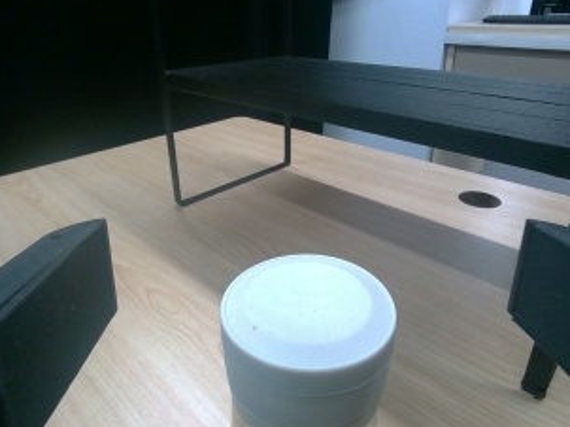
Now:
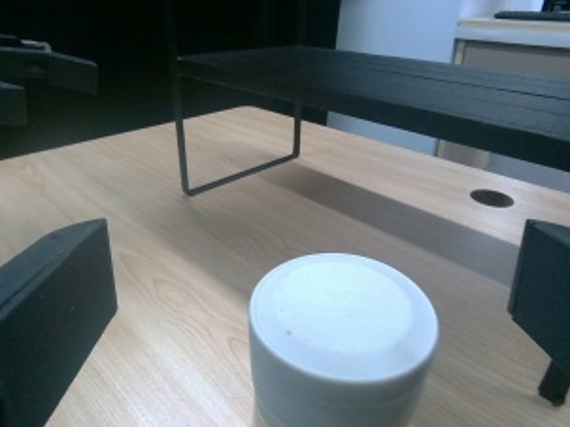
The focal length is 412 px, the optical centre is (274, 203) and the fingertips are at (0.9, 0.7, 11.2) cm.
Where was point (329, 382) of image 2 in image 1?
[289, 372]
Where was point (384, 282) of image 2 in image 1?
[347, 279]
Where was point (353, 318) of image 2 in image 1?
[316, 312]
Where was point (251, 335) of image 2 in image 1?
[222, 332]
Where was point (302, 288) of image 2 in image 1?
[270, 287]
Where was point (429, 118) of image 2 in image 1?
[404, 123]
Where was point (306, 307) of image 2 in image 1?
[273, 303]
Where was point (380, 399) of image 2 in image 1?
[339, 387]
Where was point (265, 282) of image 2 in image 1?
[236, 283]
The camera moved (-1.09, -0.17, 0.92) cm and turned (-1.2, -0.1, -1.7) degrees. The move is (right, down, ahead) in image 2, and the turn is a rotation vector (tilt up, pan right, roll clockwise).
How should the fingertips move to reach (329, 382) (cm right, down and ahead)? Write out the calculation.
In image 1: (289, 372)
Lens distortion: small
Corrected for the turn = (289, 372) rotated by (1.2, 0.1, 1.7) degrees = (285, 362)
Parallax in x = 285 - 329 = -44 px
Pixels from centre = 285 - 274 = 11 px
Depth = (focal length · move right - pixels from centre · move ahead) / parallax = (412 · (-1.09) - 11 · 0.92) / (-44) = (-449.08 - 10.12) / (-44) = -459.2 / (-44) = 10.4 cm
Right of the camera = (x - centre x) · depth / focal length = (329 - 274) · 10.4 / 412 = 1.4 cm
Down from the camera = (y - centre y) · depth / focal length = (382 - 203) · 10.4 / 412 = 4.5 cm
From the fingertips = (right, down, depth) - fingertips = (1.4, 4.5, 10.4) - (0.9, 0.7, 11.2) = (0.5, 3.8, -0.8) cm
Between the fingers? no
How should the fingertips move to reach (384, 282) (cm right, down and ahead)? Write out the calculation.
In image 1: (347, 279)
Lens distortion: small
Corrected for the turn = (347, 279) rotated by (1.2, 0.1, 1.7) degrees = (345, 272)
Parallax in x = 345 - 384 = -39 px
Pixels from centre = 345 - 274 = 71 px
Depth = (focal length · move right - pixels from centre · move ahead) / parallax = (412 · (-1.09) - 71 · 0.92) / (-39) = (-449.08 - 65.32) / (-39) = -514.4 / (-39) = 13.2 cm
Right of the camera = (x - centre x) · depth / focal length = (384 - 274) · 13.2 / 412 = 3.5 cm
Down from the camera = (y - centre y) · depth / focal length = (282 - 203) · 13.2 / 412 = 2.5 cm
From the fingertips = (right, down, depth) - fingertips = (3.5, 2.5, 13.2) - (0.9, 0.7, 11.2) = (2.6, 1.8, 2.0) cm
Between the fingers? no
